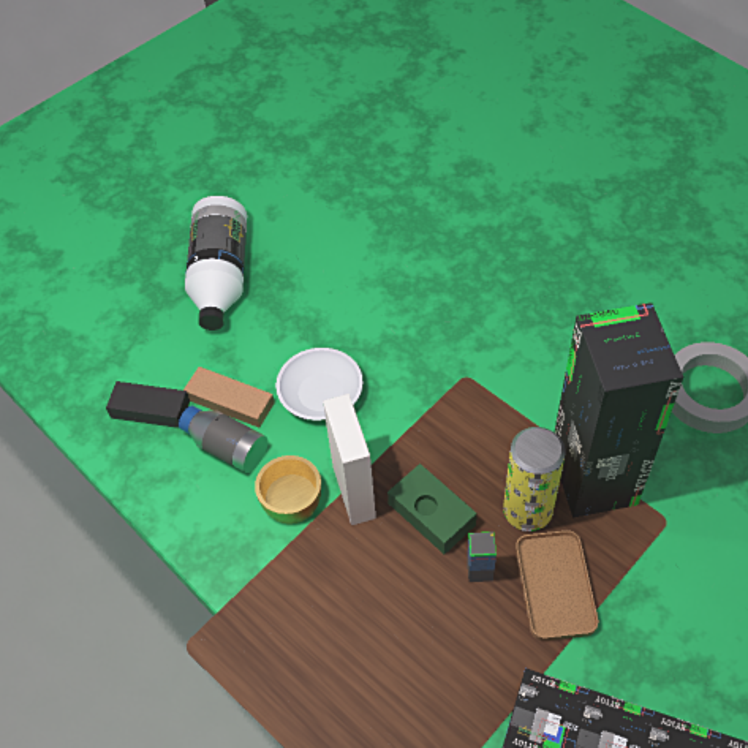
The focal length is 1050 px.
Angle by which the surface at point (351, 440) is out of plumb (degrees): 90 degrees
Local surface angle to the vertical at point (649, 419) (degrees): 0 degrees
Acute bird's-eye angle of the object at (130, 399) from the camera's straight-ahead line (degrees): 76 degrees
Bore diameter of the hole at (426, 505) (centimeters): 2.4 centimetres
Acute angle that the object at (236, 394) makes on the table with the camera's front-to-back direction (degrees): 61 degrees
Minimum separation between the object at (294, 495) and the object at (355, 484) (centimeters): 1.9 centimetres
